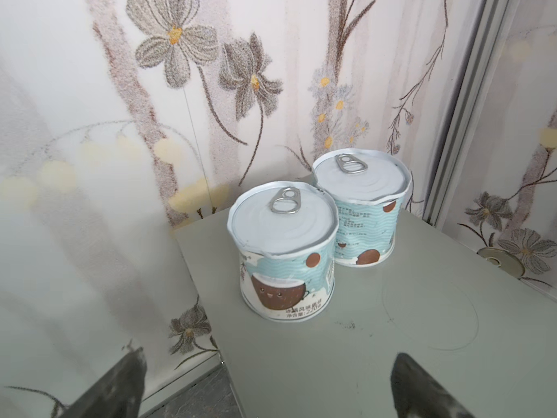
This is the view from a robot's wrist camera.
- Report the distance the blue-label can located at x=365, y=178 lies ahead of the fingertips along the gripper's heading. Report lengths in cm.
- 14 centimeters ahead.
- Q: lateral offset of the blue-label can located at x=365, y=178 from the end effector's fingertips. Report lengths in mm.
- 78 millimeters right, approximately.
